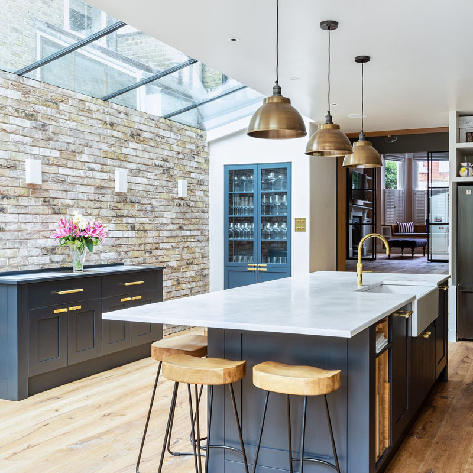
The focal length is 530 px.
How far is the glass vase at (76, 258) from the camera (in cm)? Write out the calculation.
Edges: (75, 245), (78, 272)
Actual size ≈ 23.5 cm
Size in pixels = √((78 - 75)² + (272 - 245)²) = 27 px
Depth = focal length · actual size / size in pixels = 530 · 23.5 / 27 = 461.3 cm
